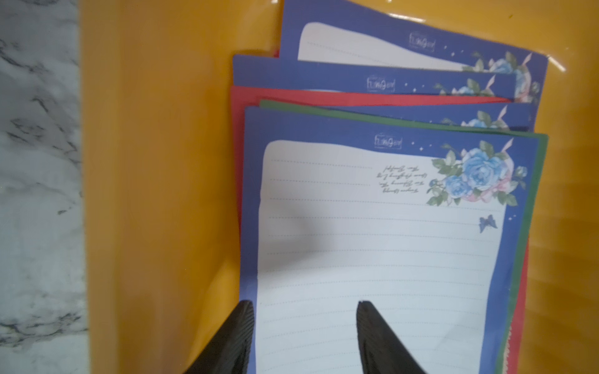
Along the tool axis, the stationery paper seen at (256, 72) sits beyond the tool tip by 57 mm.
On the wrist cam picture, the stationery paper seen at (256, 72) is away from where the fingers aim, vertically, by 90 mm up.
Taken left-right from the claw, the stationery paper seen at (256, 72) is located 23 mm left.
